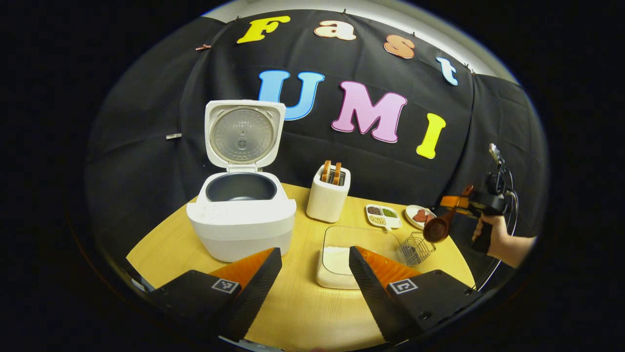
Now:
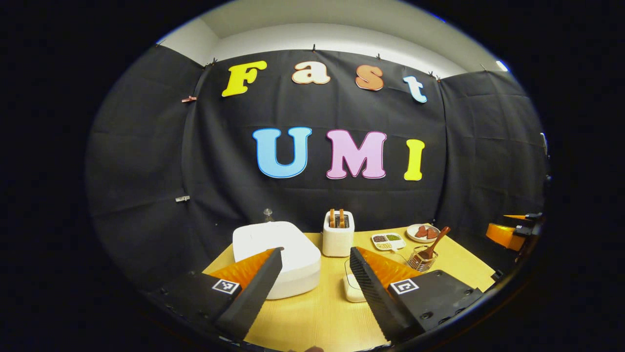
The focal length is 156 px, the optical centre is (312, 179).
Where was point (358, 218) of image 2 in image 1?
[355, 180]
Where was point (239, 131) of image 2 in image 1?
[246, 71]
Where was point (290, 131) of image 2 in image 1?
[300, 75]
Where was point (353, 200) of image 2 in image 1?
[354, 160]
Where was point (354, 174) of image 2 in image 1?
[363, 131]
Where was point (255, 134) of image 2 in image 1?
[262, 74]
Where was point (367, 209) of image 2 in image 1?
[368, 174]
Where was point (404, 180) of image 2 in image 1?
[415, 153]
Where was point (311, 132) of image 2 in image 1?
[324, 79]
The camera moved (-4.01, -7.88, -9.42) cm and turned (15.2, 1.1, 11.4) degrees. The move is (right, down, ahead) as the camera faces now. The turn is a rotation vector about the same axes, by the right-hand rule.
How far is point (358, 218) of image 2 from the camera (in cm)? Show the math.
Match in image 1: (355, 180)
Lens distortion: too large to triangulate
Depth ≈ 87.6 cm
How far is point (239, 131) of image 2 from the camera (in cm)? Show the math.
Match in image 1: (246, 71)
Lens distortion: too large to triangulate
Depth ≈ 80.5 cm
